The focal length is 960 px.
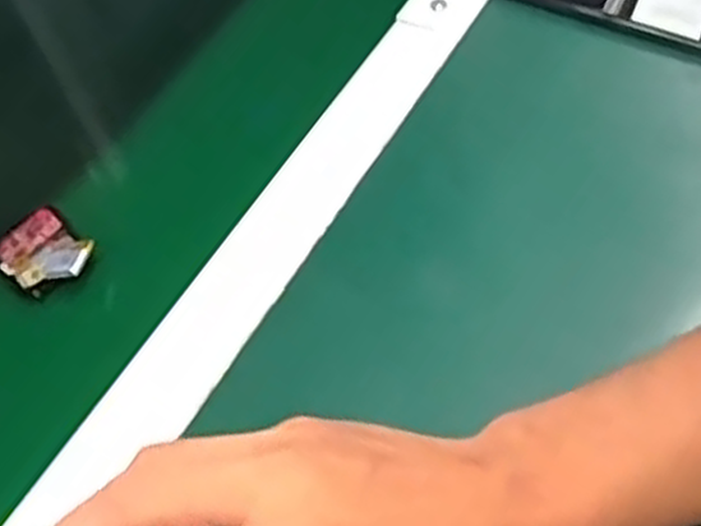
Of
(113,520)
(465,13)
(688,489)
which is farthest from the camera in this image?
(465,13)

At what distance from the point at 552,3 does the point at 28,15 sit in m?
0.52

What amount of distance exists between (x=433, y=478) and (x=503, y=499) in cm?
2.4

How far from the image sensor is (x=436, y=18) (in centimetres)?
52.5

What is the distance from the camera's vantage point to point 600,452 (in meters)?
0.32

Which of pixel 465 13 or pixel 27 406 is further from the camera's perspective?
pixel 465 13

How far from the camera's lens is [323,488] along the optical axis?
295 millimetres

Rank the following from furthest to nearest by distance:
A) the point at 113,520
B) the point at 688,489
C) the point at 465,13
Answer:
the point at 465,13
the point at 688,489
the point at 113,520

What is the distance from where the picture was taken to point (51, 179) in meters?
0.91

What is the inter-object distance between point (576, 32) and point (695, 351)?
0.23 metres

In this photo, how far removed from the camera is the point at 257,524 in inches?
11.21

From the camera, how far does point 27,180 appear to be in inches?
35.59

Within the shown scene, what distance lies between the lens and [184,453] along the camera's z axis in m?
0.30

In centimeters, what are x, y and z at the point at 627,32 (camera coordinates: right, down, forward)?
(14.8, -12.3, 49.2)

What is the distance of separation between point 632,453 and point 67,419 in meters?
0.28

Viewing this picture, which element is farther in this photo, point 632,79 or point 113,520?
point 632,79

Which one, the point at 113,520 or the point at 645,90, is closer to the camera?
the point at 113,520

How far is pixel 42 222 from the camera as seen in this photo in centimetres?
48.3

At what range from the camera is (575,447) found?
32.3 cm

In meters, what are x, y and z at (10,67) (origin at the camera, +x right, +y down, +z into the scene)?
(-0.297, -0.174, 0.867)

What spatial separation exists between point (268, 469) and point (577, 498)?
101mm

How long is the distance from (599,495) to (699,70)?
257 millimetres

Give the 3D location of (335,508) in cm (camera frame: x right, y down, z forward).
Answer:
(-0.4, 7.1, 29.2)
